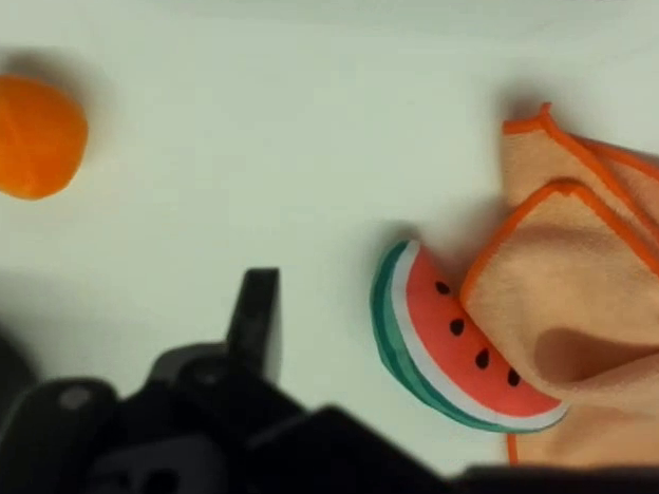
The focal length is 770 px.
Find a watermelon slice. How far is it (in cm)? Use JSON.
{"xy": [452, 345], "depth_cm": 38.6}
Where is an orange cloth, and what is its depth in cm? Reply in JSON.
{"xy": [605, 281], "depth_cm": 37.8}
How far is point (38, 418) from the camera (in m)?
0.104
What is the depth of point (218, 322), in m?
0.430
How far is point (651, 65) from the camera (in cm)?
36.0
